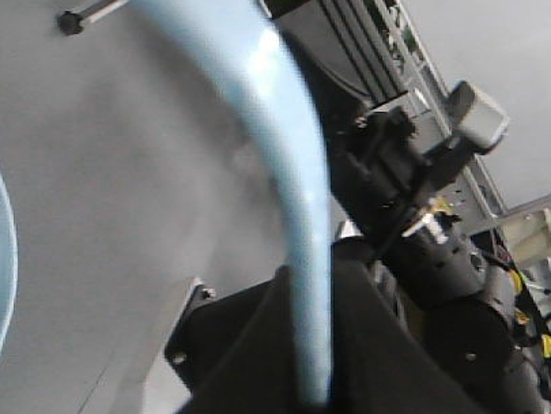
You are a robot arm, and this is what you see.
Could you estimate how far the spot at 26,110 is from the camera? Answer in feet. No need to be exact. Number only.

5

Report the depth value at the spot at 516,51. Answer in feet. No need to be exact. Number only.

6

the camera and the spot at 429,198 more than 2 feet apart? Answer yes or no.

No.

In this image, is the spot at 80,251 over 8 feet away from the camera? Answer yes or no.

No.

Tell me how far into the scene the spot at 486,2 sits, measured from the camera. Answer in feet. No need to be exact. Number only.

6

